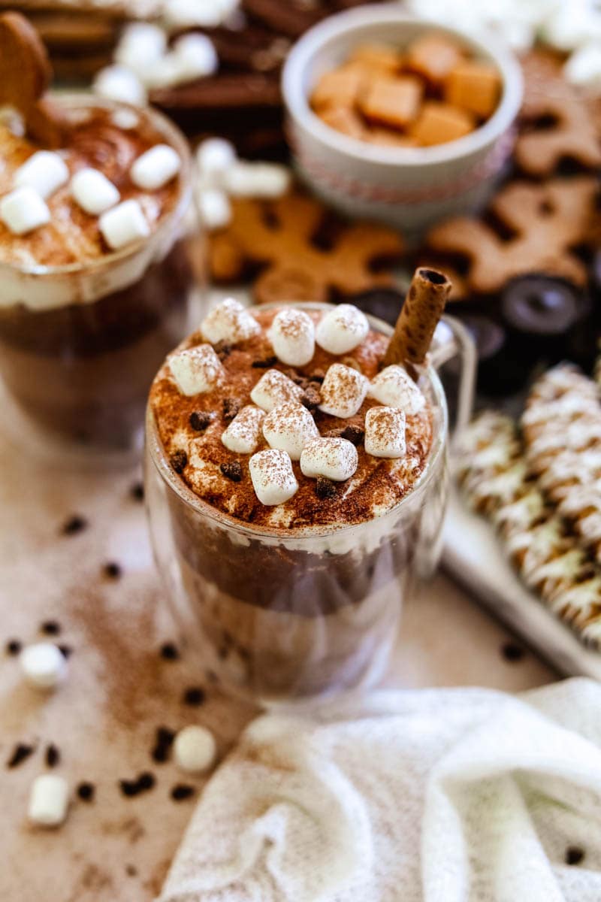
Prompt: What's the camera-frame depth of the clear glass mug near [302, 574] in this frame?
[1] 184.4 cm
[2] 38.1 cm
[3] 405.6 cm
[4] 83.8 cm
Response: 2

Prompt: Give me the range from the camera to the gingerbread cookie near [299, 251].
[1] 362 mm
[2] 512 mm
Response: 2

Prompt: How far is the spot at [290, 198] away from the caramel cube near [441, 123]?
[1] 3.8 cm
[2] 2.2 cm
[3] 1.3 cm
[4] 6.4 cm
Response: 4

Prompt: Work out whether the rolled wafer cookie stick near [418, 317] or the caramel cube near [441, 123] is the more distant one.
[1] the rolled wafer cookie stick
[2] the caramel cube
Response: 2

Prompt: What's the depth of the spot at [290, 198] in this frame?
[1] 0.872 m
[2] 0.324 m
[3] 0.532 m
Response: 3

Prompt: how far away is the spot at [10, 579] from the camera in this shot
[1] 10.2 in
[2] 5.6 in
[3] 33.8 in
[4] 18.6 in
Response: 4

